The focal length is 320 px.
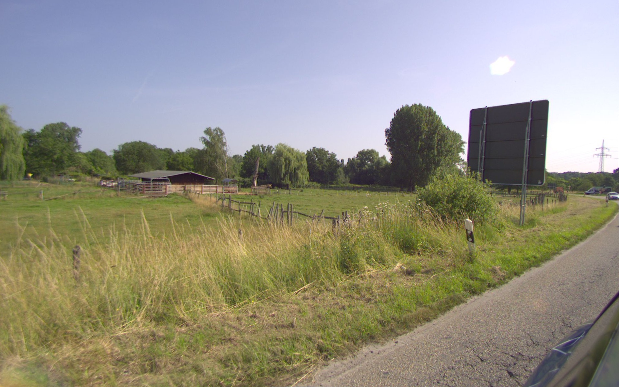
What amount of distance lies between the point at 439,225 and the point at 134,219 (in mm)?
18850

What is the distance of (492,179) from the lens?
1189 centimetres

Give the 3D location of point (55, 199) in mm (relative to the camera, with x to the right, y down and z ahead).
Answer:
(-30141, 1149, 38648)

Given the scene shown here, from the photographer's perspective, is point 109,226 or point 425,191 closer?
point 425,191

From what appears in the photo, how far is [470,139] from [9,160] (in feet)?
190

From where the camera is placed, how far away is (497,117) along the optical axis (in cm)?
1449

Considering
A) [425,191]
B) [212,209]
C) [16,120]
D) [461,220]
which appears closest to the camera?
[461,220]

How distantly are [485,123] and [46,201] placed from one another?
44.6 metres

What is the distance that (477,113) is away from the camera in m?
15.2

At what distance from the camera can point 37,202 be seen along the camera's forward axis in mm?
34947

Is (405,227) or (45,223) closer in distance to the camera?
(405,227)

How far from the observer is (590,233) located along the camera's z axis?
11.3 meters

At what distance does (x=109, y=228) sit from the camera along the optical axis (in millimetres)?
17163

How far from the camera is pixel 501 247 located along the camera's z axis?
911 cm

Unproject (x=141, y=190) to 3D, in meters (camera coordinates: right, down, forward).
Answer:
(-24.53, 0.07, 47.76)

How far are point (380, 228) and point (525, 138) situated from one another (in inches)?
385

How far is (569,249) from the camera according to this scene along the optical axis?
27.9ft

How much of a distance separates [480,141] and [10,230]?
23496 millimetres

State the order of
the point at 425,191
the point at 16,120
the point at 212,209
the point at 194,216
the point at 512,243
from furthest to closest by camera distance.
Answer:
the point at 16,120
the point at 212,209
the point at 194,216
the point at 425,191
the point at 512,243

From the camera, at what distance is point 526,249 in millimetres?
7896

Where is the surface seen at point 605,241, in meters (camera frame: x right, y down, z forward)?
(9.11, 1.52, 9.71)

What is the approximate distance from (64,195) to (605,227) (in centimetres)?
5045

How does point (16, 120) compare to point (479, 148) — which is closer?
point (479, 148)
